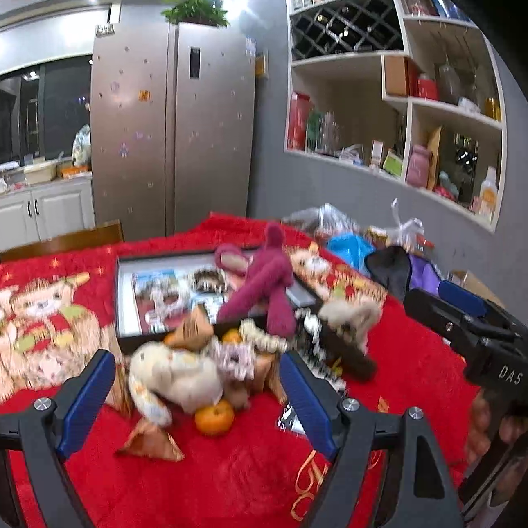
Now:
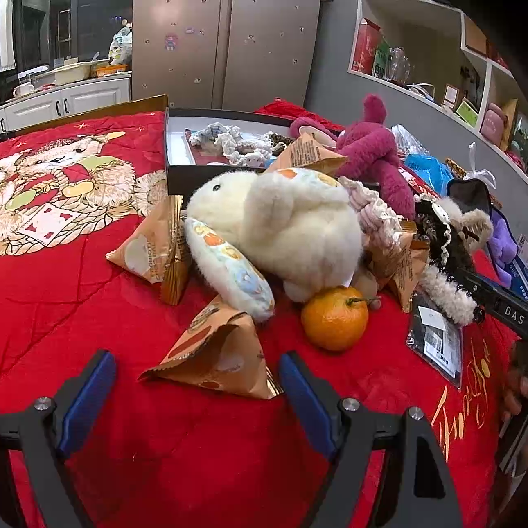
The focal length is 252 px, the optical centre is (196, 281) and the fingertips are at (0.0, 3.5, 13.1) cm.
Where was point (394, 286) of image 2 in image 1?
[269, 388]
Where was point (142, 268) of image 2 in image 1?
[109, 401]
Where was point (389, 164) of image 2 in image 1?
[280, 287]
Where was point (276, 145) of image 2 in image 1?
[198, 283]
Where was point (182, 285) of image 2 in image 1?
[130, 408]
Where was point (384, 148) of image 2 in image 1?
[274, 277]
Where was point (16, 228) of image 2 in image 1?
[28, 368]
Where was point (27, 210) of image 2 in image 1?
[32, 354]
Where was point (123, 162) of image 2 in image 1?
[90, 313]
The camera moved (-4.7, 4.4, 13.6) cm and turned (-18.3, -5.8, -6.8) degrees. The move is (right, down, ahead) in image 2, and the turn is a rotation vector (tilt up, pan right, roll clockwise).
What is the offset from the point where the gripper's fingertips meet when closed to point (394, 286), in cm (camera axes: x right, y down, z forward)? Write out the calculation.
In image 1: (269, 388)
Lens distortion: too large to triangulate
Estimated depth: about 14.7 cm
Right of the camera: about 15.1 cm
Down from the camera: about 0.4 cm
From the fingertips = (right, down, depth) - fingertips = (15.1, 0.4, 14.7) - (0.0, 3.5, 13.1) = (15.1, -3.1, 1.6) cm
Would the fingertips close on that exact spot? no
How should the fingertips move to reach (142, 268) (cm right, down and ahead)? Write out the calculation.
In image 1: (109, 401)
Lens distortion: too large to triangulate
Estimated depth: about 13.7 cm
Right of the camera = (x - centre x) * depth / focal length = (142 - 196) * 13.7 / 252 = -2.9 cm
Down from the camera = (y - centre y) * depth / focal length = (268 - 281) * 13.7 / 252 = -0.7 cm
From the fingertips = (right, down, depth) - fingertips = (-2.9, -0.7, 13.7) - (0.0, 3.5, 13.1) = (-2.9, -4.2, 0.6) cm
Would the fingertips close on that exact spot? no
